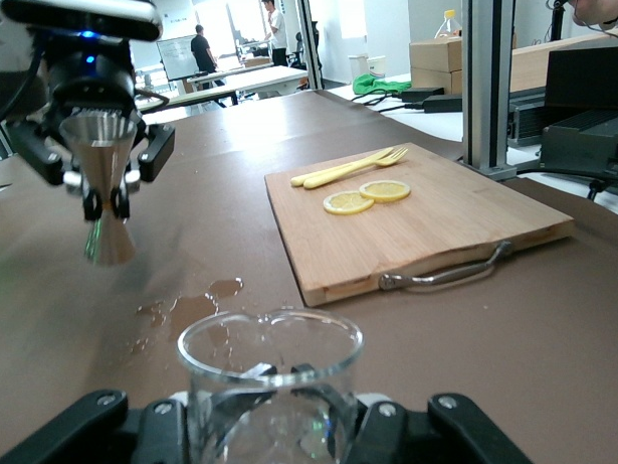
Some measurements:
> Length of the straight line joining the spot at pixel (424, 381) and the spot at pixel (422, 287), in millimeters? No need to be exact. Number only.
94
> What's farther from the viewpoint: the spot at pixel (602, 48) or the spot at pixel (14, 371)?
spot at pixel (602, 48)
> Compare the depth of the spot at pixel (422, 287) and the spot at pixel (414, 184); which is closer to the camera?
spot at pixel (422, 287)
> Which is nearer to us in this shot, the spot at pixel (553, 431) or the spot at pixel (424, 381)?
spot at pixel (553, 431)
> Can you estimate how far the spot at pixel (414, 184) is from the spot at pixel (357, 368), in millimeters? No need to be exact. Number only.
269
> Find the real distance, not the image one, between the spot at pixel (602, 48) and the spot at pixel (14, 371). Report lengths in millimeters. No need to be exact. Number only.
675
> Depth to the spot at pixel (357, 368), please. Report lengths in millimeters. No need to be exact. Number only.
245
